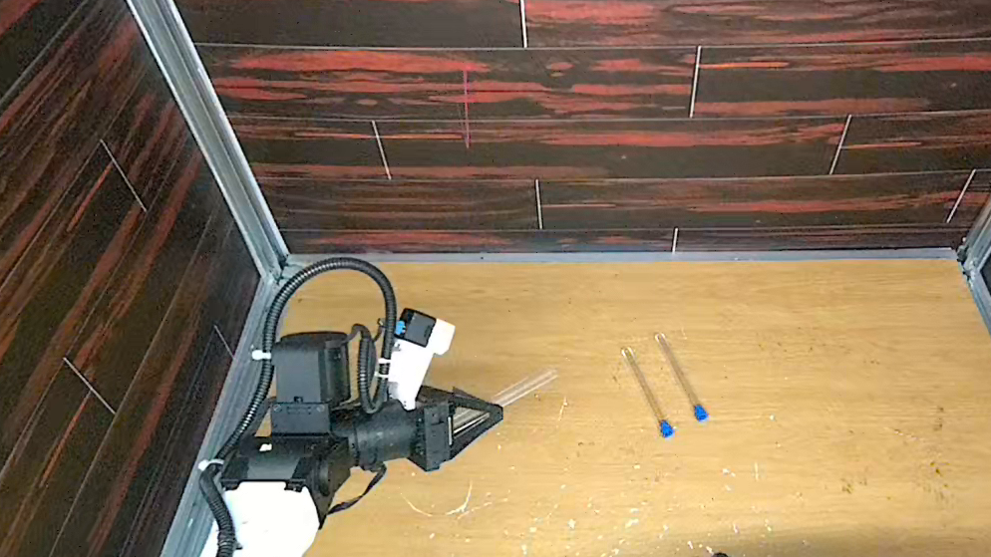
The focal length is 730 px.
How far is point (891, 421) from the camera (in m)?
1.026
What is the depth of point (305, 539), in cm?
54.9
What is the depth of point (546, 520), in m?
0.930
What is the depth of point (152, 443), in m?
0.906
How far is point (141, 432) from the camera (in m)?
0.902
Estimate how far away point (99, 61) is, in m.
0.827
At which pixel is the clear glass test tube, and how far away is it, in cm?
(660, 340), 110.1 cm
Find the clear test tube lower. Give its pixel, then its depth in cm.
(627, 354), 108.2 cm
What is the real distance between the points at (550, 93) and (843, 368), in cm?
58.6
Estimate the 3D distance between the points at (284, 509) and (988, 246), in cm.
114.5
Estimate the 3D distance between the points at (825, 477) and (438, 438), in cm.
54.5
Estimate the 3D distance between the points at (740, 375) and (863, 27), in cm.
49.3
